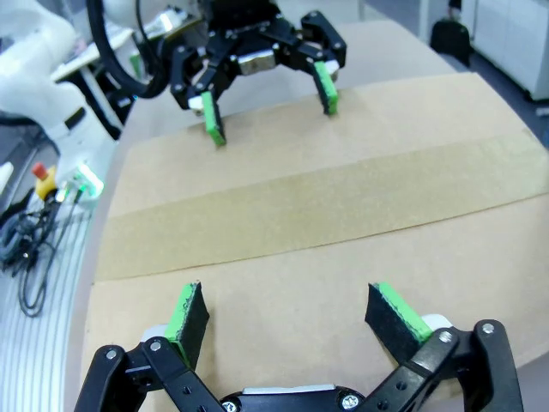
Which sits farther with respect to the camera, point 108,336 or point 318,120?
point 318,120

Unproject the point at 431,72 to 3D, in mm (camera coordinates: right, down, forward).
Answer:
(262, -235, 445)

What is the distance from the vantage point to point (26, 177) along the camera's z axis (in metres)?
2.205

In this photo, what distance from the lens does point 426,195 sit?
0.166m

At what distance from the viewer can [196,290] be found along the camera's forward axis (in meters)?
0.131

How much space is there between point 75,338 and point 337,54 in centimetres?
39.5

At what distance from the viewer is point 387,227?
0.160m

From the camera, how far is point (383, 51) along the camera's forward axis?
20.26 inches

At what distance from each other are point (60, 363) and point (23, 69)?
507mm

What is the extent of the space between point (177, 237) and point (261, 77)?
42.6cm

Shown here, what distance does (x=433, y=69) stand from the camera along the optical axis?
0.449 metres

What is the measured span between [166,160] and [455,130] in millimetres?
229

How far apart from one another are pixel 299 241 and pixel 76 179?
0.611 metres

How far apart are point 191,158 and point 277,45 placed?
0.394 feet

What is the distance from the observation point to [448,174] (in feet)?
0.563

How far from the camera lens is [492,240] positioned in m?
0.139

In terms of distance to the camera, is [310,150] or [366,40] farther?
[366,40]

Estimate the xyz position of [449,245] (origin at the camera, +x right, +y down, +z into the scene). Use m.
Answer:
(0.090, 0.017, 0.144)

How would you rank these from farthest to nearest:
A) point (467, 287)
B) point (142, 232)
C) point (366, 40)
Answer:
point (366, 40) → point (142, 232) → point (467, 287)

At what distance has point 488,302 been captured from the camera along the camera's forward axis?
0.396 ft

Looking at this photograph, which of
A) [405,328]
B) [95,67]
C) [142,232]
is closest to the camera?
[405,328]

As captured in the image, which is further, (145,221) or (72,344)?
(72,344)

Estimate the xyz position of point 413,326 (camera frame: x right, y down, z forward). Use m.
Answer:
(0.048, 0.040, 0.097)
